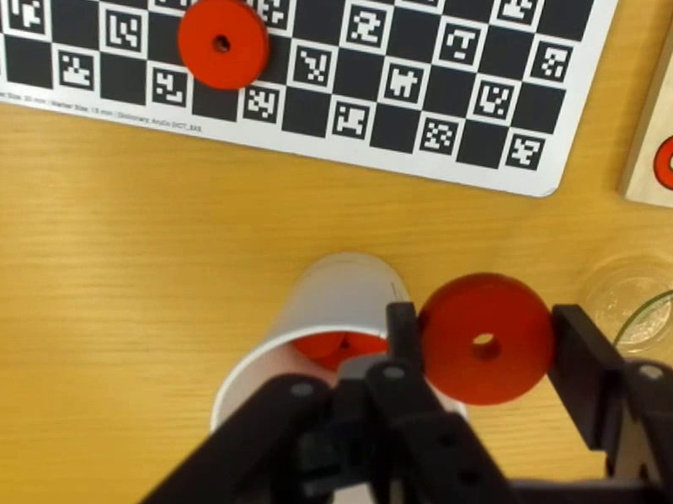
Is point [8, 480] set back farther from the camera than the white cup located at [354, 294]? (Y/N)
Y

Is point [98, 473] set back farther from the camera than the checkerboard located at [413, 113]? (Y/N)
Y

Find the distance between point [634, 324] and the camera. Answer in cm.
24.5 centimeters.

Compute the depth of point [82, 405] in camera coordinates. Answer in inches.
Point [82, 405] sits about 13.6 inches away.

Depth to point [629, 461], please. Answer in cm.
Close to 10.7 centimeters.

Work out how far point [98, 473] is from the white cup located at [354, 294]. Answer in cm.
Roughly 21.9 centimeters.

